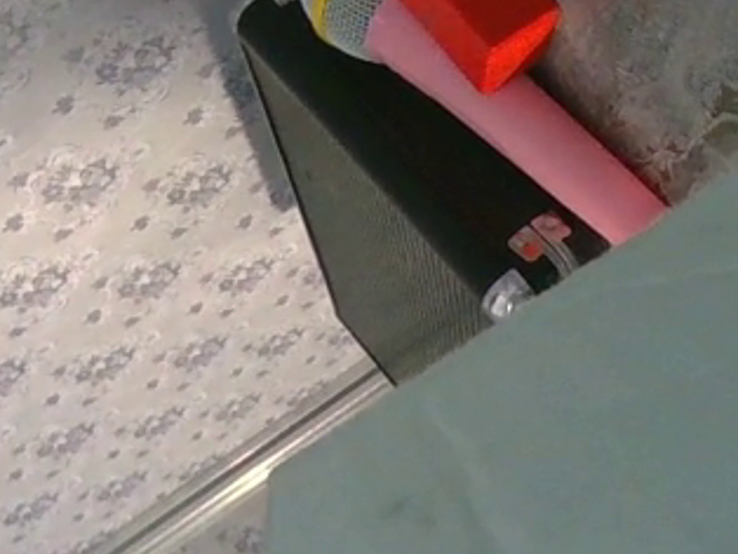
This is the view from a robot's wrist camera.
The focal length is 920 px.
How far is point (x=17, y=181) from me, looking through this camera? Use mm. Estimated at 562mm.
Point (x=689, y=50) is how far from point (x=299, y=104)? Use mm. My estimate is 187mm.
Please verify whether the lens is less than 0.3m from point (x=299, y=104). no
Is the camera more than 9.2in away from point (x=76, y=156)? yes
